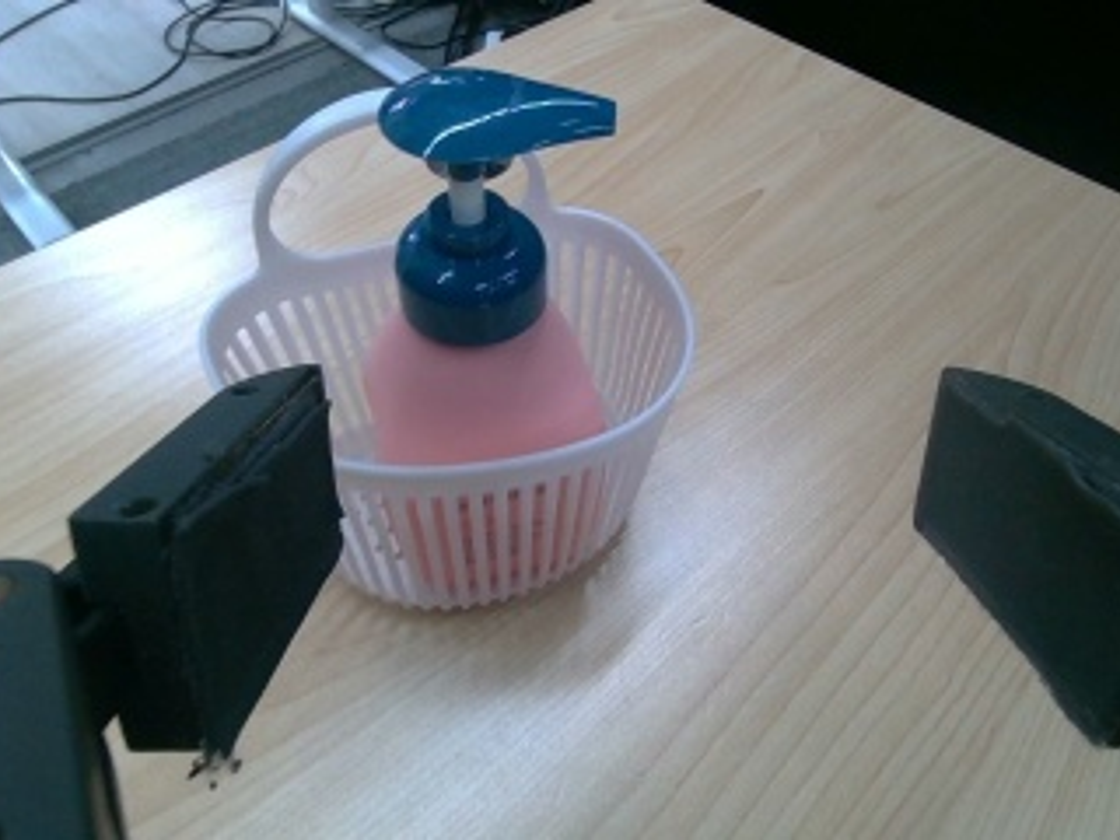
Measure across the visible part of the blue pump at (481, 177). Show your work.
Real size: about 6.2 cm
Edges: (438, 337), (510, 74)
Apparent size = sqrt((510 - 438)^2 + (337 - 74)^2) = 273 px
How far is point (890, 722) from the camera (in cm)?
24.9
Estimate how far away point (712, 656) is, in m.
0.261
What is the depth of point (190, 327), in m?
0.345
